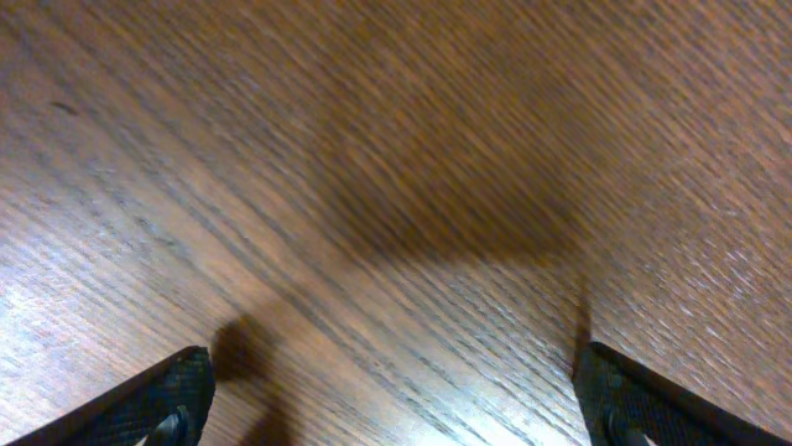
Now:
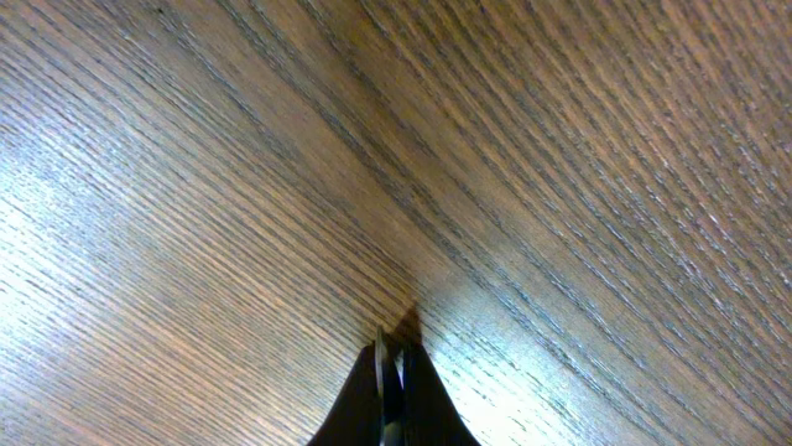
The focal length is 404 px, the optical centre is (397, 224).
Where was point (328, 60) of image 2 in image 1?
[301, 269]
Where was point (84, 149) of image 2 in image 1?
[108, 345]
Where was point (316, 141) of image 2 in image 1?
[295, 328]
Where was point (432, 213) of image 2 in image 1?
[394, 376]
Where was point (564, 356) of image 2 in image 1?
out of view
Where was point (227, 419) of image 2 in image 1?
out of view
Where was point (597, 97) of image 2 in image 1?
[511, 279]
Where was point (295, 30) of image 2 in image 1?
[274, 250]
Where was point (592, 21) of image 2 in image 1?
[497, 229]
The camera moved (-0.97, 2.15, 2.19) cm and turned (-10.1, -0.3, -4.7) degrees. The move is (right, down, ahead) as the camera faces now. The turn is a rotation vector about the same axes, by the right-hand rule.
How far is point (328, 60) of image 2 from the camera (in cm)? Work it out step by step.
In image 1: (301, 269)
Lens distortion: small
Without the rotation = (301, 269) rotated by (10.1, 0.3, 4.7) degrees = (303, 190)
Shift in y = 190 - 60 = 130 px
Pixels from centre = 190 - 224 = -34 px
Depth = (focal length * move down - pixels from centre * move ahead) / shift = (404 * 2.15 - (-34) * 2.19) / 130 = (868.6 - (-74.46)) / 130 = 943.06 / 130 = 7.3 cm
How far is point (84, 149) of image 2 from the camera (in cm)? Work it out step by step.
In image 1: (108, 345)
Lens distortion: small
Without the rotation = (108, 345) rotated by (10.1, 0.3, 4.7) degrees = (114, 248)
Shift in y = 248 - 149 = 99 px
Pixels from centre = 248 - 224 = 24 px
Depth = (focal length * move down - pixels from centre * move ahead) / shift = (404 * 2.15 - 24 * 2.19) / 99 = (868.6 - 52.56) / 99 = 816.04 / 99 = 8.2 cm
